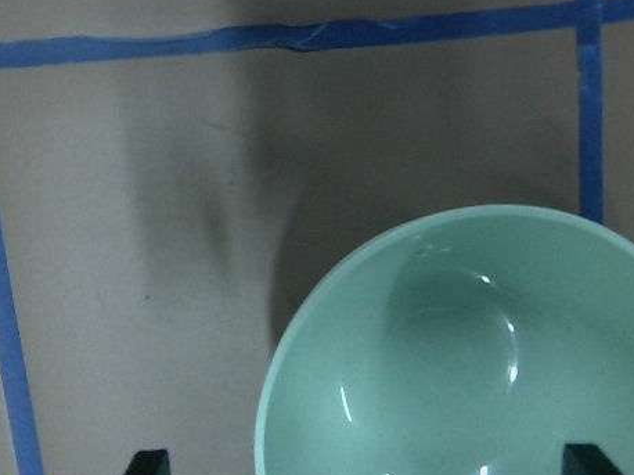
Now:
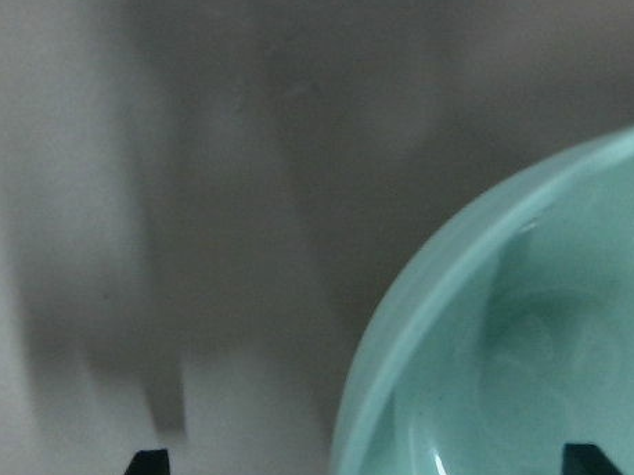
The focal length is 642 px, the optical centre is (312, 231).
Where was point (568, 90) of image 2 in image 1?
[445, 176]
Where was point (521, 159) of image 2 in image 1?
[414, 219]
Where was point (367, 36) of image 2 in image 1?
[313, 141]
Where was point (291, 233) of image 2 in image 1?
[263, 262]
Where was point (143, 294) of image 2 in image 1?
[168, 297]
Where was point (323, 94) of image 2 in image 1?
[284, 176]
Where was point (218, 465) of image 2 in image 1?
[212, 409]
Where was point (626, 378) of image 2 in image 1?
[483, 366]
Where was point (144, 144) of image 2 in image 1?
[172, 205]
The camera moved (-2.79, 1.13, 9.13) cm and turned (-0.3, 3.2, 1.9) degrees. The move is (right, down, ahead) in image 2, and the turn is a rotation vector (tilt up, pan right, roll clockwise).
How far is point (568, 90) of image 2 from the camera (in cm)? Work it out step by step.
In image 1: (445, 176)
Lens distortion: small
Without the rotation = (445, 176) rotated by (0.3, -3.2, -1.9) degrees = (406, 169)
Disparity in x = 406 - 568 = -162 px
Pixels from centre = 406 - 312 = 94 px
Depth = (focal length * move right - pixels from centre * move ahead) / disparity = (642 * (-2.79) - 94 * 9.13) / (-162) = (-1791.18 - 858.22) / (-162) = -2649.4 / (-162) = 16.4 cm
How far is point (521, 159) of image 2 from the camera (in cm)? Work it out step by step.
In image 1: (414, 219)
Lens distortion: small
Without the rotation = (414, 219) rotated by (0.3, -3.2, -1.9) degrees = (377, 213)
Disparity in x = 377 - 521 = -144 px
Pixels from centre = 377 - 312 = 65 px
Depth = (focal length * move right - pixels from centre * move ahead) / disparity = (642 * (-2.79) - 65 * 9.13) / (-144) = (-1791.18 - 593.45) / (-144) = -2384.63 / (-144) = 16.6 cm
